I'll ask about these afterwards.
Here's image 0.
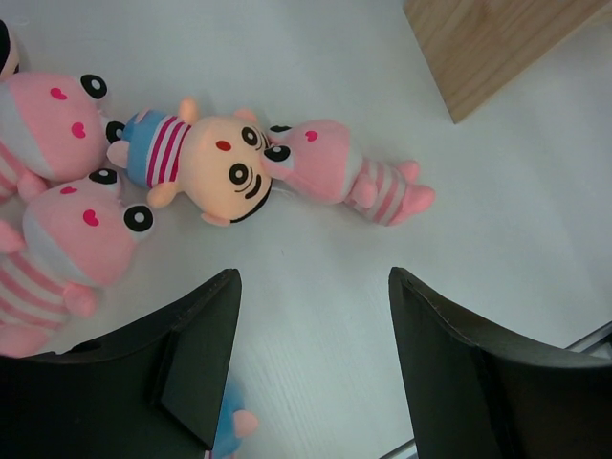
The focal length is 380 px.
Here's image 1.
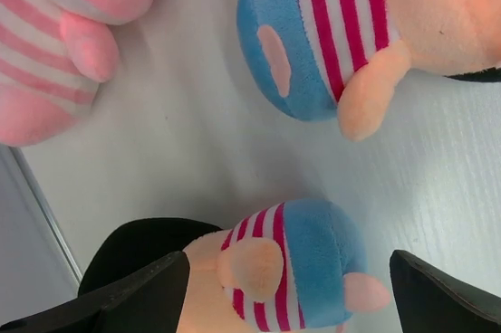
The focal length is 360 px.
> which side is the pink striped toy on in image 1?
right
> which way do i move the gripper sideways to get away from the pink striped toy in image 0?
right
